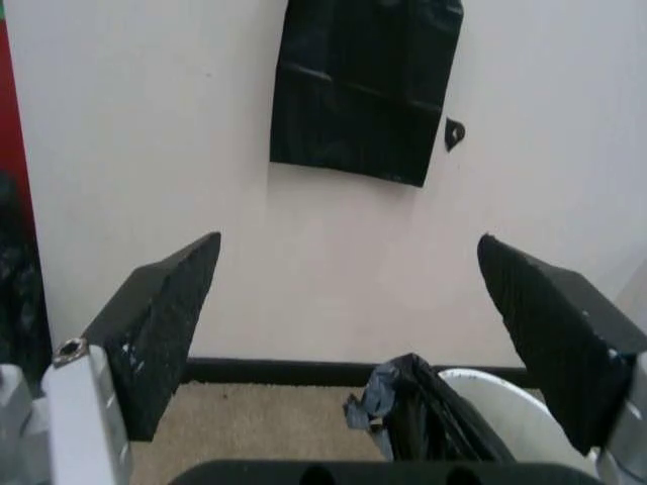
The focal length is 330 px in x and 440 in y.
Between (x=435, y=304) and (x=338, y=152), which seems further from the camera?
(x=435, y=304)

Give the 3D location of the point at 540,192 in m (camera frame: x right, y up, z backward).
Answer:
(0.499, 0.088, -0.751)

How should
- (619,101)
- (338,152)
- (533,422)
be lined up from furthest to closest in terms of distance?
(619,101) > (338,152) > (533,422)

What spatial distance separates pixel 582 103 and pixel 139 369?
89.0 centimetres

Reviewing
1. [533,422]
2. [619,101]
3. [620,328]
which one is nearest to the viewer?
[620,328]

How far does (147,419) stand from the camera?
0.082 metres

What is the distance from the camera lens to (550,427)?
18.57 inches

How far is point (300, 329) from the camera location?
29.67 inches

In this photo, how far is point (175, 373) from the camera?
9.6 cm

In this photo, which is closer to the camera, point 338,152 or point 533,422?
point 533,422

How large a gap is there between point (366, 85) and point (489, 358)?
67.8 centimetres

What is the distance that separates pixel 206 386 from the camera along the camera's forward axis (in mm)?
741

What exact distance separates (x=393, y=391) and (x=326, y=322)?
30.4cm

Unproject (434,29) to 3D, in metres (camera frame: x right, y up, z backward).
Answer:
(0.191, 0.275, -0.562)

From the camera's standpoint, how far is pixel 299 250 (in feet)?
2.241

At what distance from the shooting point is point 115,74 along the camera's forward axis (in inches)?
20.12

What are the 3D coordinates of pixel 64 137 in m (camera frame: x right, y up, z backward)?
(-0.421, 0.128, -0.527)

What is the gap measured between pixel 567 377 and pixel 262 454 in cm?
65.6

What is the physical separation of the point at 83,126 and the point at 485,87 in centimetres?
72.3

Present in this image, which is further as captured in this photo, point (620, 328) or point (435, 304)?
point (435, 304)

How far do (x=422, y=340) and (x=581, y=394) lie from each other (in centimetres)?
79.5

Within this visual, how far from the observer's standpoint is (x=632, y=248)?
2.844ft

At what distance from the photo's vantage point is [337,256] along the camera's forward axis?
70.6 cm
